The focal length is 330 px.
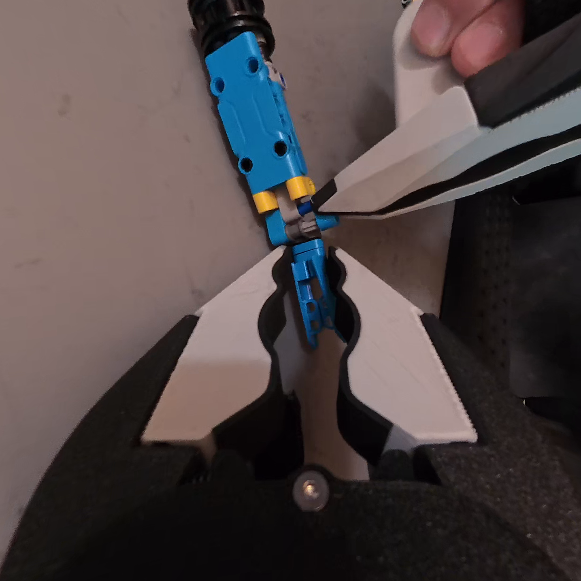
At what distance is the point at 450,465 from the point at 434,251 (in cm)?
23.0

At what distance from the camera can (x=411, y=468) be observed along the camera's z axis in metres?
0.060

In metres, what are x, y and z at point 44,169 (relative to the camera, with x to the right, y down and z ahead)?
(-0.072, -0.036, 0.102)

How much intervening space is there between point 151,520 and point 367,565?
3.2 cm

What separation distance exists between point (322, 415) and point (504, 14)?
6.25 inches

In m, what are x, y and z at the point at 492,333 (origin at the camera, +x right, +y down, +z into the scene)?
(0.169, 0.036, 0.258)

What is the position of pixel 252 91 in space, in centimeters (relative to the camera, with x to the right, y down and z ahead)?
(-1.3, -7.7, 12.5)

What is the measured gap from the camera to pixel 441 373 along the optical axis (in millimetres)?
74

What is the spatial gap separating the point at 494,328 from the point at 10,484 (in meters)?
0.300

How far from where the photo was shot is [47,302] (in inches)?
3.87

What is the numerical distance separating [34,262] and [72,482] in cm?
6.5

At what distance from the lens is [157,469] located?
0.201ft

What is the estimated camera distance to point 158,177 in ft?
0.403

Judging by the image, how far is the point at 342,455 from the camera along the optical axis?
6.35 inches

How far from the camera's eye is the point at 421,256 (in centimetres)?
24.3

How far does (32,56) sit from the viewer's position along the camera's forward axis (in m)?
0.104

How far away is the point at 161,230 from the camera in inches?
4.77

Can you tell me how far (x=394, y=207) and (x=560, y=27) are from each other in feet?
0.219
